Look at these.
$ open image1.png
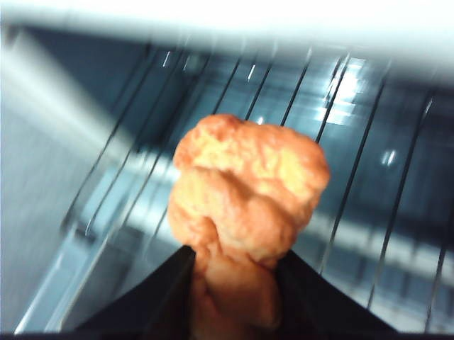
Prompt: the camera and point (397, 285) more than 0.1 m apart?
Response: Yes

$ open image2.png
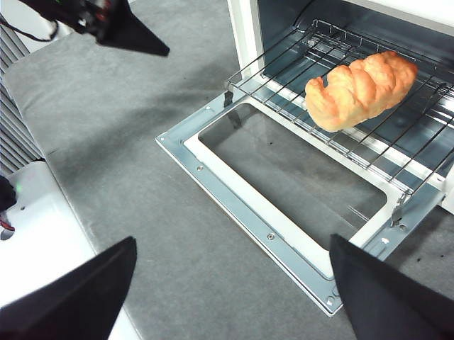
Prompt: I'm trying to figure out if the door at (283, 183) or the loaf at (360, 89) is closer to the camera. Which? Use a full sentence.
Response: Between the door at (283, 183) and the loaf at (360, 89), the lens is nearest to the loaf.

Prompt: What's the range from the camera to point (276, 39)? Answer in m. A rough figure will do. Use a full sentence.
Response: Looking through the camera, point (276, 39) is about 0.43 m away.

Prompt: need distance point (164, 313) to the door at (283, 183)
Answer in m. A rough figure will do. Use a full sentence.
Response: Between point (164, 313) and the door at (283, 183), the distance is 0.20 m.

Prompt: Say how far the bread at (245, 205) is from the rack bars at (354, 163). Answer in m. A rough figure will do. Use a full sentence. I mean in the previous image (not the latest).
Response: The rack bars at (354, 163) lies at a distance from the bread at (245, 205) of about 0.17 m.

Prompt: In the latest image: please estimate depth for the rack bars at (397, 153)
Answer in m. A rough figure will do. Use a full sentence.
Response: The range from the camera to the rack bars at (397, 153) is 0.33 m.

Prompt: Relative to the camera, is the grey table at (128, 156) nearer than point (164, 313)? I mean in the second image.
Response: No

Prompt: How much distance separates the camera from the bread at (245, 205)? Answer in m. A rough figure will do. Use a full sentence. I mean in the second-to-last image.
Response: The bread at (245, 205) lies at roughly 0.09 m from the camera.

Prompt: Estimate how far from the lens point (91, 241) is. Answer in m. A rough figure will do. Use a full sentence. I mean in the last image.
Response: Point (91, 241) is at a depth of 0.39 m.

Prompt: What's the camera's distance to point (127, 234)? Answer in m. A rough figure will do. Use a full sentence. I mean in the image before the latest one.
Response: Along the camera's viewing axis, point (127, 234) is 0.27 m out.

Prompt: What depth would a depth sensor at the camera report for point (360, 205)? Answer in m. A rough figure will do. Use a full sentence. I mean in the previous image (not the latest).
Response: Point (360, 205) appears at a camera distance of 0.22 m.

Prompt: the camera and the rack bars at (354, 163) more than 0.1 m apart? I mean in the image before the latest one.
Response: Yes

